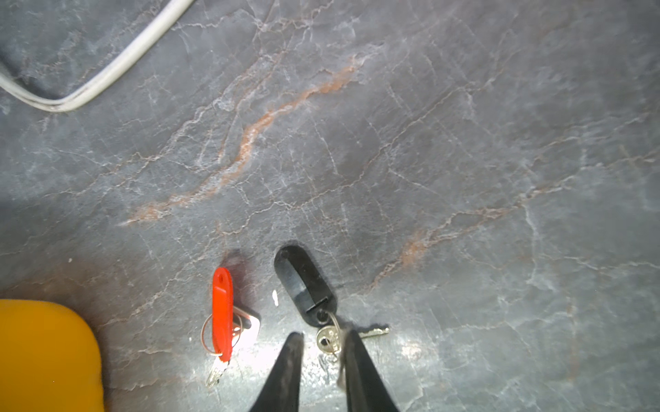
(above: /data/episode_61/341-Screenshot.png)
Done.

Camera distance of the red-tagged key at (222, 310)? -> Around 13.0 centimeters
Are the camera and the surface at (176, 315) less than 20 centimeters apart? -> Yes
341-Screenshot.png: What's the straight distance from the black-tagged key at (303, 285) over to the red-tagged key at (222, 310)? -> Around 4.7 centimeters
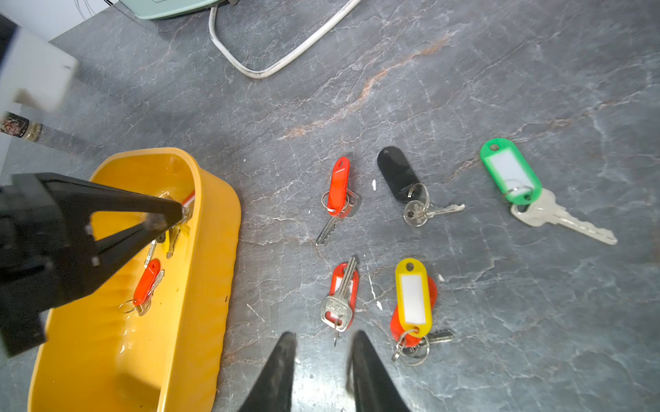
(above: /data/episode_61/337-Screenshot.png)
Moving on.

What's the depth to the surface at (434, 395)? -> Around 15.4 centimeters
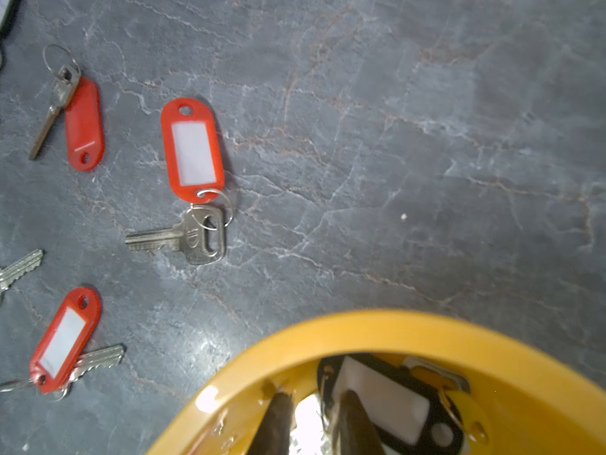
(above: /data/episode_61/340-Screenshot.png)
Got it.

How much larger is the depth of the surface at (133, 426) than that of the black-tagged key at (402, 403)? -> Around 3.9 centimeters
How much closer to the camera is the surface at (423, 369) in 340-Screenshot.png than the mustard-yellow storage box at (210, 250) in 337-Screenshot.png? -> 8.7 centimeters
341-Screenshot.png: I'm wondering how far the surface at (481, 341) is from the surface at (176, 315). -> Around 18.2 centimeters
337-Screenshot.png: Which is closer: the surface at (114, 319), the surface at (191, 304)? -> The surface at (191, 304)
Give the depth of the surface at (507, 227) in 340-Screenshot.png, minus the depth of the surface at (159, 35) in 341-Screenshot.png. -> -3.8 centimeters
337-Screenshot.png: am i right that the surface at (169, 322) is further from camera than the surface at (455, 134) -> Yes
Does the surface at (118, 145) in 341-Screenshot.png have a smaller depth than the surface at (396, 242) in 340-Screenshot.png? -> No
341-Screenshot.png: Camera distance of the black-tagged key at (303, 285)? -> Around 13.4 centimeters
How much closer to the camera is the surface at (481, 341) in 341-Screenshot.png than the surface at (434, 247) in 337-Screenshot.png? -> 4.4 centimeters
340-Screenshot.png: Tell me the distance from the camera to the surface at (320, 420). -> Around 10.9 centimeters
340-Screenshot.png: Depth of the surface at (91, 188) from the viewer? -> Around 16.1 centimeters
